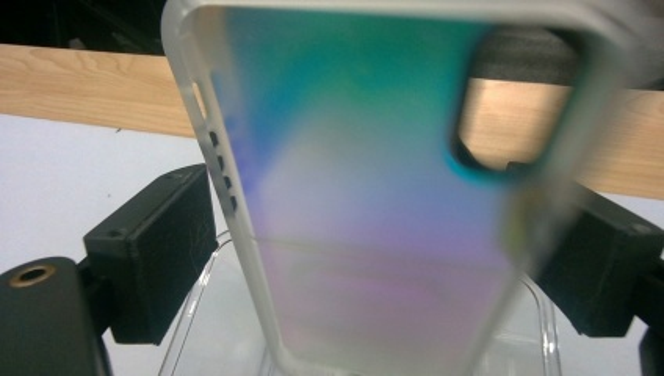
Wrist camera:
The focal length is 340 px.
Q1. Can you see whether the surface at [191, 351] or the surface at [143, 143] is farther from the camera?
A1. surface at [143, 143]

Q2. What is the Euclidean distance between the surface at [202, 354] and the surface at [143, 143], in millimeters? Digits only.
A2. 152

Q3. Give me the depth of the surface at [204, 336]. Report lengths in millimeters. Digits only.
A3. 164

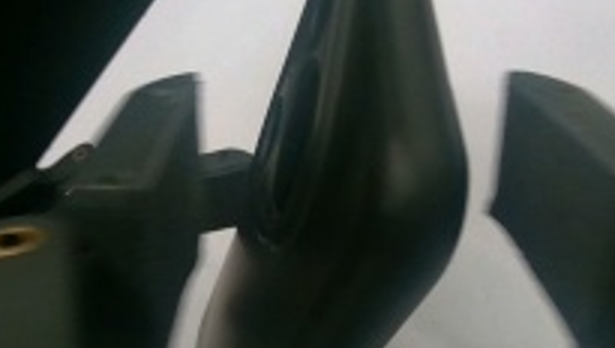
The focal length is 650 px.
Q4. Can you see whether the surface at [607, 346] or the surface at [247, 118] is farther from the camera?
A4. surface at [247, 118]

Q5. What is the Euclidean distance between the surface at [586, 145] and the case at [367, 151], in millimeters? Digits only.
A5. 28

Q6. Give me the depth of the case at [367, 151]. Report lengths in millimeters. Digits only.
A6. 89

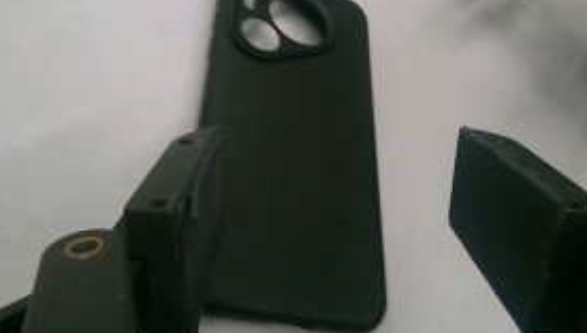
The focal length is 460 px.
Q7. Can you see whether the phone at [299, 146] or the surface at [570, 1] is farther from the camera?
A7. surface at [570, 1]

Q8. What is the Euclidean distance between the surface at [154, 90] and the phone at [299, 146], in millimeters? Digits only.
A8. 59

Q9. Give me the depth of the surface at [154, 90]. Report lengths in millimeters. Digits only.
A9. 175

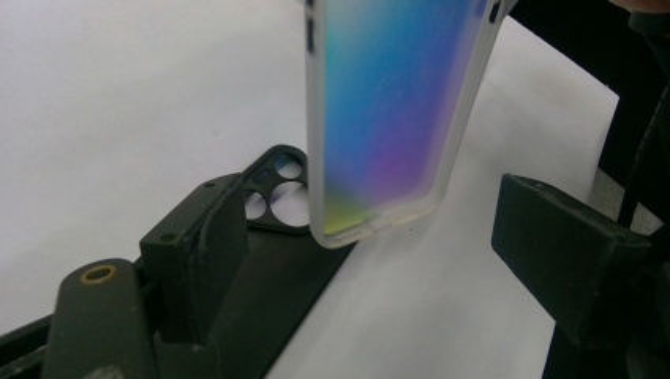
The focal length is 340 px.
Q10. Can you see whether the surface at [201, 354] or the black phone case at [278, 237] is farther from the camera?
A10. black phone case at [278, 237]

Q11. What is the Euclidean distance between the surface at [92, 59] and the black phone case at [278, 237], in millimeters? Digits only.
A11. 168

Q12. Give me the depth of the surface at [180, 286]. Report lengths in millimeters. Digits only.
A12. 65

